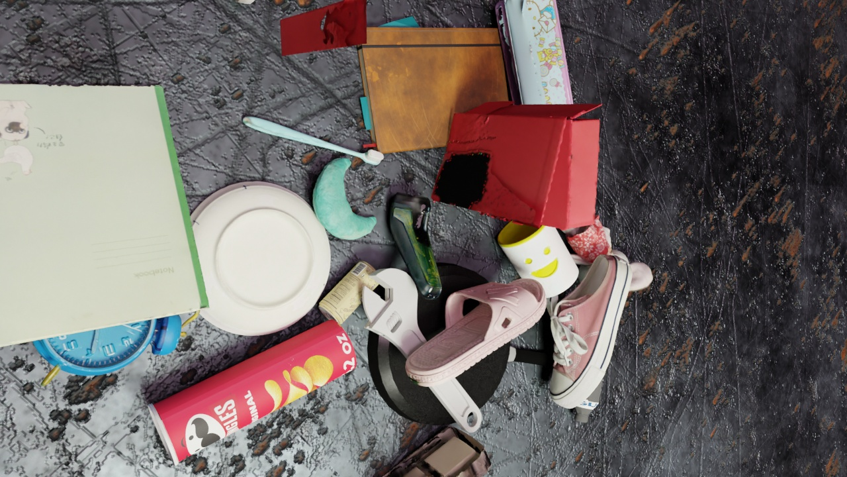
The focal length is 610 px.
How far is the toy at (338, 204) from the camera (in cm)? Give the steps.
Edge pixels: (328, 163), (360, 238)
True size across the line of sight ~ 10.2 cm
Size in pixels = sqrt((360 - 328)**2 + (238 - 163)**2) = 82 px
Depth = focal length * true size / size in pixels = 610 * 10.2 / 82 = 75.9 cm
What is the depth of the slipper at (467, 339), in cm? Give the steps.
Edge pixels: (405, 370), (539, 282)
True size across the line of sight ~ 20.5 cm
Size in pixels = sqrt((539 - 405)**2 + (370 - 282)**2) = 160 px
Depth = focal length * true size / size in pixels = 610 * 20.5 / 160 = 78.2 cm
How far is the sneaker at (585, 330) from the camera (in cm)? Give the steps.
Edge pixels: (602, 255), (561, 406)
True size across the line of sight ~ 23.2 cm
Size in pixels = sqrt((602 - 561)**2 + (406 - 255)**2) = 156 px
Depth = focal length * true size / size in pixels = 610 * 23.2 / 156 = 90.7 cm
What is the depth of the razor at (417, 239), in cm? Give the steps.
Edge pixels: (406, 194), (420, 295)
True size across the line of sight ~ 13.1 cm
Size in pixels = sqrt((420 - 406)**2 + (295 - 194)**2) = 102 px
Depth = focal length * true size / size in pixels = 610 * 13.1 / 102 = 78.3 cm
